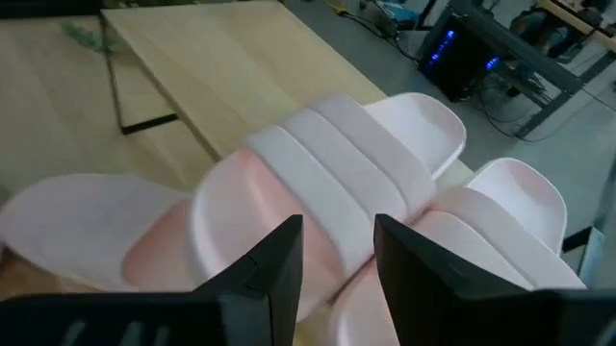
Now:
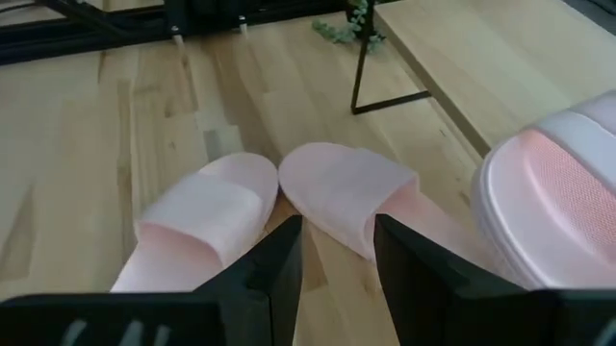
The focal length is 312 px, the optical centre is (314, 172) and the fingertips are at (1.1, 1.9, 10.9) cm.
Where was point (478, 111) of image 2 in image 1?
[215, 125]
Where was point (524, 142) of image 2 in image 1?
[246, 161]
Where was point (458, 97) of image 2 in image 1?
[193, 110]
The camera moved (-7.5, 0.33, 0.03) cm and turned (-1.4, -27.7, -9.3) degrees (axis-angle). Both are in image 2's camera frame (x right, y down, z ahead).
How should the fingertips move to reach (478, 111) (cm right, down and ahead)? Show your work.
Match in image 1: (215, 125)
Lens distortion: small
Corrected for the turn = (215, 125) rotated by (1.4, 27.7, 9.3) degrees = (378, 116)
Shift in x = 378 − 478 = -100 px
Pixels from centre = 378 − 314 = 64 px
Depth = (focal length × move right − pixels from centre × move ahead) ÷ shift = (312 × (-7.5) − 64 × 0.03) ÷ (-100) = (-2340 − 1.92) ÷ (-100) = -2341.92 ÷ (-100) = 23.4 cm
Right of the camera ≈ 12.5 cm
Down from the camera ≈ -4.6 cm
From the fingertips = (right, down, depth) − fingertips = (12.5, -4.6, 23.4) − (1.1, 1.9, 10.9) = (11.4, -6.5, 12.5) cm
Is that point where the fingertips would close? no
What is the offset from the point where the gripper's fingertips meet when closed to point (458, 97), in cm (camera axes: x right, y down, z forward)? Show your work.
Match in image 1: (193, 110)
Lens distortion: small
Corrected for the turn = (193, 110) rotated by (1.4, 27.7, 9.3) degrees = (360, 100)
Shift in x = 360 − 458 = -98 px
Pixels from centre = 360 − 314 = 46 px
Depth = (focal length × move right − pixels from centre × move ahead) ÷ shift = (312 × (-7.5) − 46 × 0.03) ÷ (-98) = (-2340 − 1.38) ÷ (-98) = -2341.38 ÷ (-98) = 23.9 cm
Right of the camera ≈ 11.2 cm
Down from the camera ≈ -5.8 cm
From the fingertips = (right, down, depth) − fingertips = (11.2, -5.8, 23.9) − (1.1, 1.9, 10.9) = (10.1, -7.7, 13.0) cm
Is that point where the fingertips would close? no
